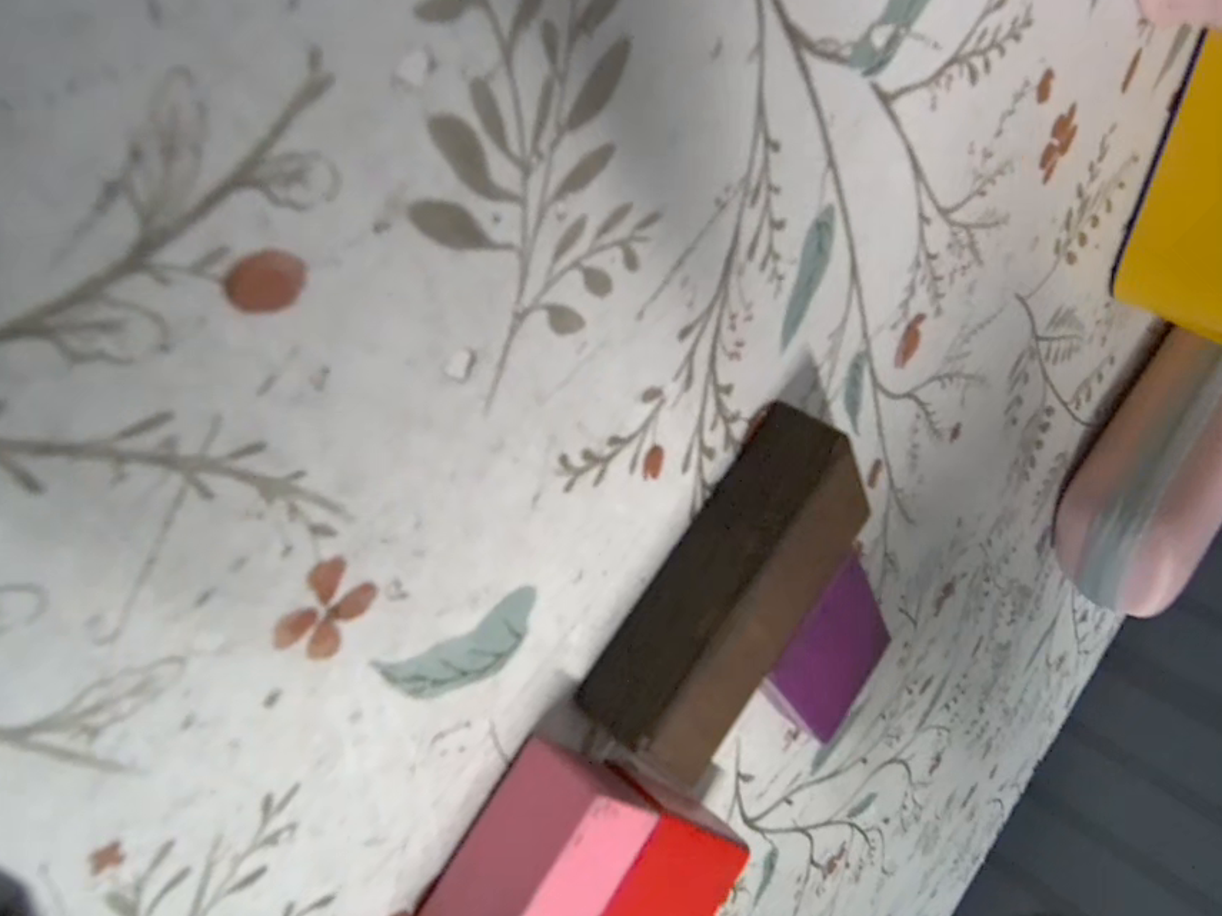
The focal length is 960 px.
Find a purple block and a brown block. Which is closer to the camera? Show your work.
Purple block: pixel (839, 642), depth ≈ 20.0 cm
Brown block: pixel (688, 659), depth ≈ 15.3 cm
Compare the depths: 15.3 < 20.0
Closer to the camera: brown block
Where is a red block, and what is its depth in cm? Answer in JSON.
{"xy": [668, 898], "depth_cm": 18.6}
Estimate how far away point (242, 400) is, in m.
0.090
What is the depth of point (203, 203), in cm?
7.9
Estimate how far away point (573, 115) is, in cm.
10.5
